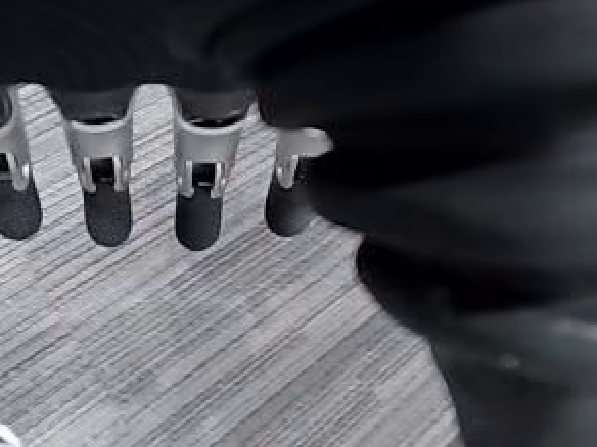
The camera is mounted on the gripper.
**Compare the depth of pixel (211, 411) and pixel (301, 127). Which is farther?**
Pixel (211, 411).

**Along the camera's viewing axis, how much farther is pixel (197, 143) than pixel (583, 396) in m? A rough figure will do.**
Approx. 0.10 meters.

**Does pixel (270, 333) or pixel (121, 111) sit farther from the camera?**
Pixel (270, 333).

**Could you estimate how far pixel (264, 270) is from the camera in m? A rough figure will do.**
Approx. 0.73 meters.

